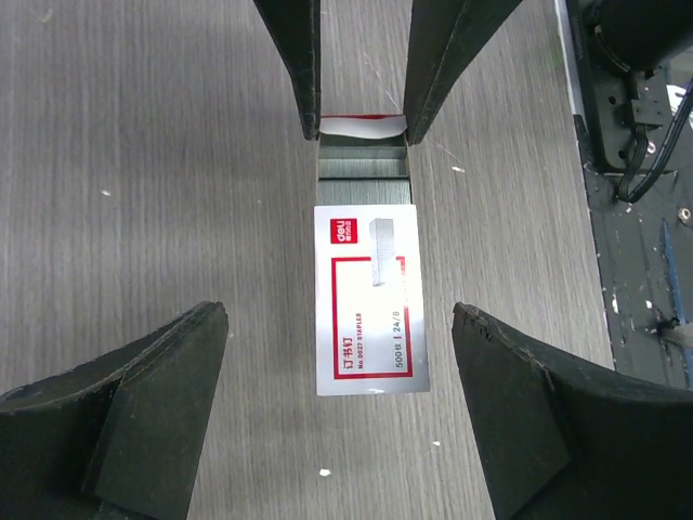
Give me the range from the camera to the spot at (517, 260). 0.261 m
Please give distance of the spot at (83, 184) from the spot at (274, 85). 0.111 m
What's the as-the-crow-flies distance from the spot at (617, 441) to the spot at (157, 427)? 0.090 m
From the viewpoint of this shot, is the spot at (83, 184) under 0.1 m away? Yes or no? No
